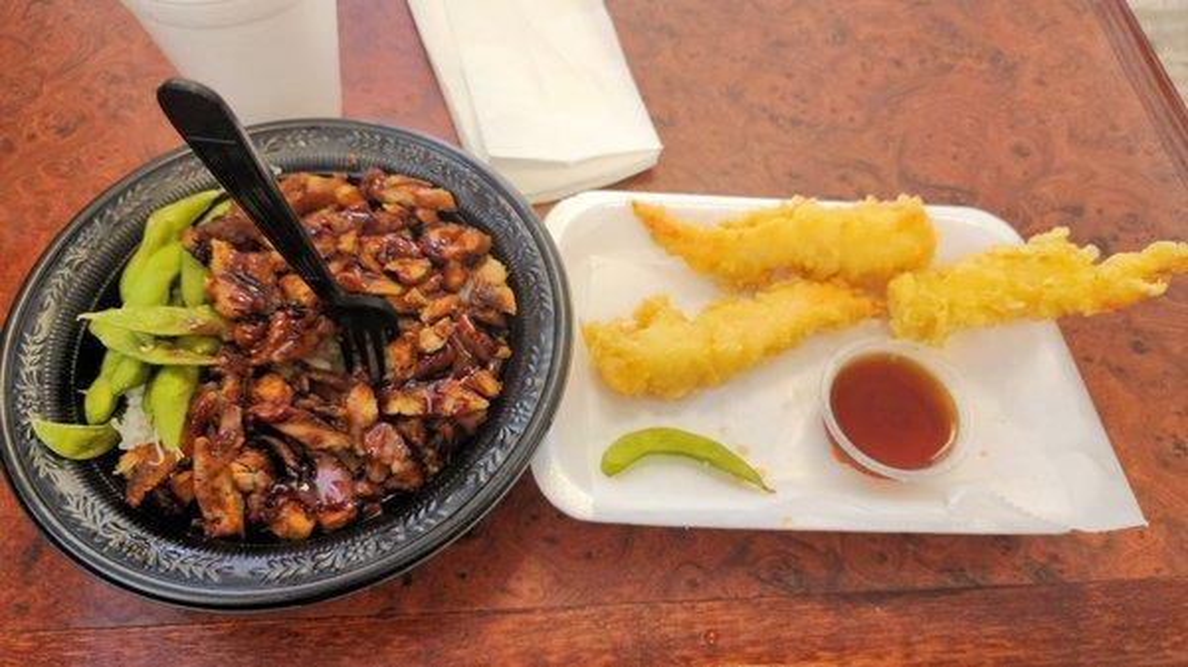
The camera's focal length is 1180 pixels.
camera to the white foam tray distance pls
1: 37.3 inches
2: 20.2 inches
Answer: 2
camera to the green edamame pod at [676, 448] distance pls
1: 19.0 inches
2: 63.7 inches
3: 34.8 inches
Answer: 1
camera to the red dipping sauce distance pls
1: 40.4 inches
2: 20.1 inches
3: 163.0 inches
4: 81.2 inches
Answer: 2
